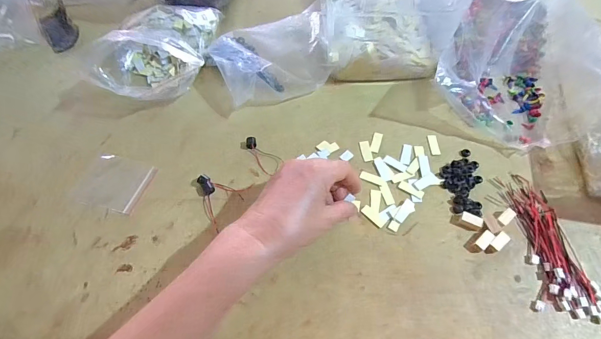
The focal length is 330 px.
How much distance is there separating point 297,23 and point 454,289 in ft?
1.21

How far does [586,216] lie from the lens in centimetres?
34.2

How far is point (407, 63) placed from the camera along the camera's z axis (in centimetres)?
43.1

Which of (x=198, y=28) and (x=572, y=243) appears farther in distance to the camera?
(x=198, y=28)

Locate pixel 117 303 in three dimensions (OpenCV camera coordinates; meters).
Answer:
(-0.170, 0.125, 0.309)

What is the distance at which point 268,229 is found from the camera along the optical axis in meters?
0.26

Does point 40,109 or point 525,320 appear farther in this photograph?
point 40,109

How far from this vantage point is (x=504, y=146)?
38.4cm

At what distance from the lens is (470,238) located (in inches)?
12.98

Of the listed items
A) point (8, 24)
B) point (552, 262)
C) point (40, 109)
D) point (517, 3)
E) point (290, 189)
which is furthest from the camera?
point (8, 24)

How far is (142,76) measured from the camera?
46.0 cm

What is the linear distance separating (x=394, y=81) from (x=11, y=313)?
1.602ft

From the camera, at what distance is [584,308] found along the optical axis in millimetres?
290

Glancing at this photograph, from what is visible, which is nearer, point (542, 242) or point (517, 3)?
point (542, 242)

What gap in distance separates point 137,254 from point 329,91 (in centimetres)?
30.0

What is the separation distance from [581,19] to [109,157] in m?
0.56

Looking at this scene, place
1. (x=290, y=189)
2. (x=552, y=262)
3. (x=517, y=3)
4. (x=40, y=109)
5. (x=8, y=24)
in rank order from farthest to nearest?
(x=8, y=24) → (x=40, y=109) → (x=517, y=3) → (x=552, y=262) → (x=290, y=189)

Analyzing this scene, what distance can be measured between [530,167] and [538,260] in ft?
0.37

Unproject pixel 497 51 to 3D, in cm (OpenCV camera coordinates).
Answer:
(22.3, -13.3, 36.8)

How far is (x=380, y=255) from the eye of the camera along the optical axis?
32.5cm

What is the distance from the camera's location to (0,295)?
0.32 m

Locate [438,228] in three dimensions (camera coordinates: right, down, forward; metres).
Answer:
(0.144, 0.061, 0.337)

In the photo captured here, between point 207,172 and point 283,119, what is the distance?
0.380 ft
